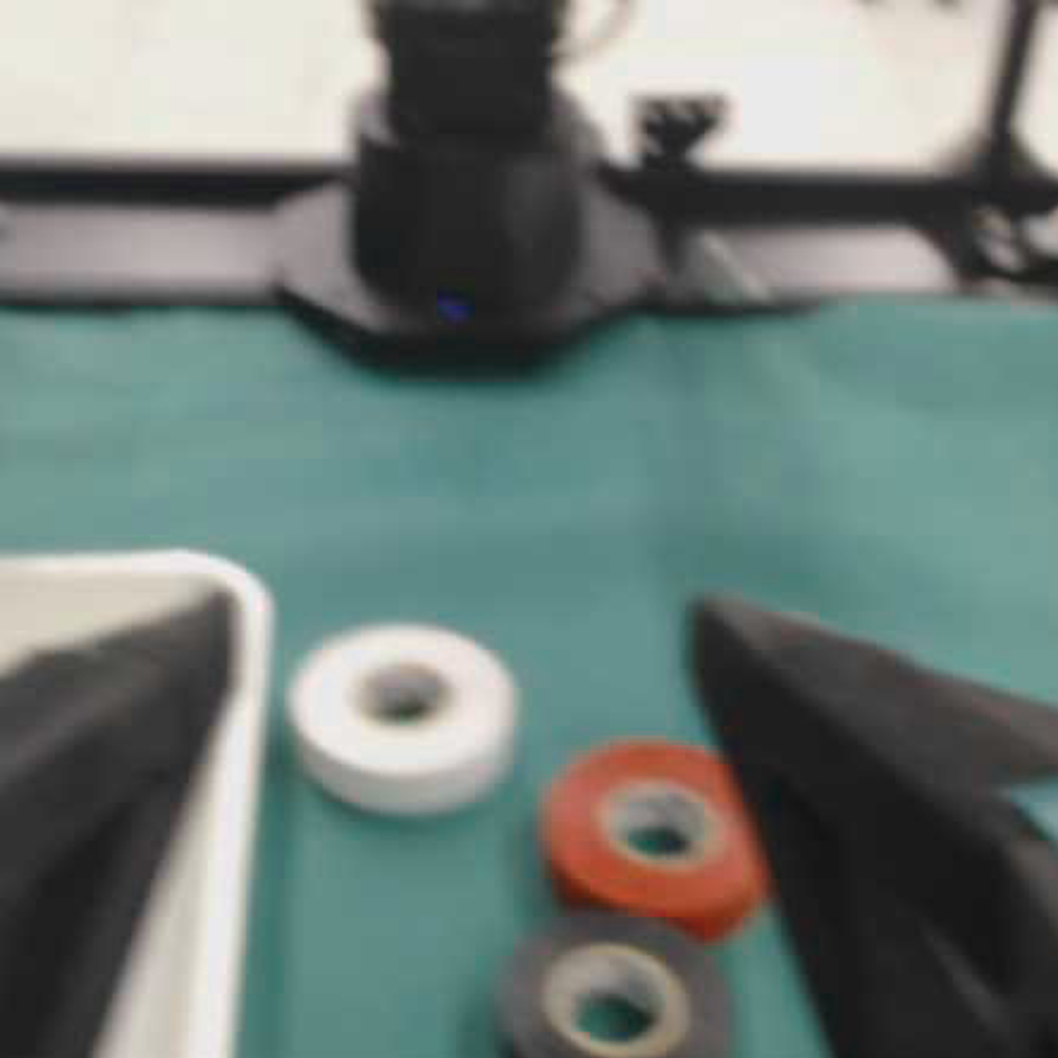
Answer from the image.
To pick up the white roll, how wide is it across?
77 millimetres
Guess how far the white roll is from the lens.
558 millimetres
Where along the depth axis is the green cloth at (918, 476), counting from the camera?
688 millimetres
